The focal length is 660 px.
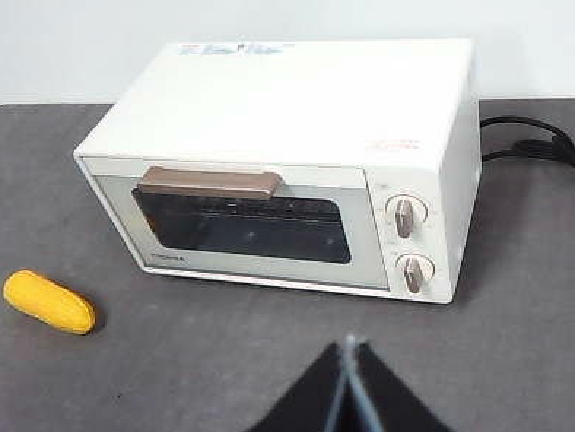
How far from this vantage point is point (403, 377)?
2.041ft

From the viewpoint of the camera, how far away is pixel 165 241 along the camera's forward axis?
0.727 m

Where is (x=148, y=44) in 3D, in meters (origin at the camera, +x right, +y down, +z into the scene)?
(-0.210, -0.261, 1.039)

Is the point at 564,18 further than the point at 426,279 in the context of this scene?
Yes

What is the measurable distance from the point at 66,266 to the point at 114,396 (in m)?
0.227

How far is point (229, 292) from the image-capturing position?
757 mm

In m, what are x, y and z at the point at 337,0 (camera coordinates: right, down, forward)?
(0.068, -0.290, 0.890)

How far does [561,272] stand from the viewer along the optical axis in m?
0.669

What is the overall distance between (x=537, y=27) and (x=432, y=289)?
41.1cm

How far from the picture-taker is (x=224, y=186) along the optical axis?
59.3cm

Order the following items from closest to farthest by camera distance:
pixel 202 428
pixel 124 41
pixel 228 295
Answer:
1. pixel 202 428
2. pixel 228 295
3. pixel 124 41

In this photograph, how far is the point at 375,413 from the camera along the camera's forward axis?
0.096 m

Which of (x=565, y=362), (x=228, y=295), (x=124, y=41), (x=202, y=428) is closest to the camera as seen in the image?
(x=565, y=362)

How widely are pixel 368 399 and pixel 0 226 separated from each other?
0.933 metres

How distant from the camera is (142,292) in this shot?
2.588ft

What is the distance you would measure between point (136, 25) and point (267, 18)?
211 millimetres

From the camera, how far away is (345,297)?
71.2cm

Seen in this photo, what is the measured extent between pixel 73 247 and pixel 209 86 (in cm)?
31.6

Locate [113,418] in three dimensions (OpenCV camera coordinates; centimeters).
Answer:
(-17.1, 20.0, 66.8)

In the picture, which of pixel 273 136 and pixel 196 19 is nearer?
pixel 273 136

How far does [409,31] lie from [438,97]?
0.329 metres

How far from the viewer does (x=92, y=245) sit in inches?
34.30

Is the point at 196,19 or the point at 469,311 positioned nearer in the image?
the point at 469,311
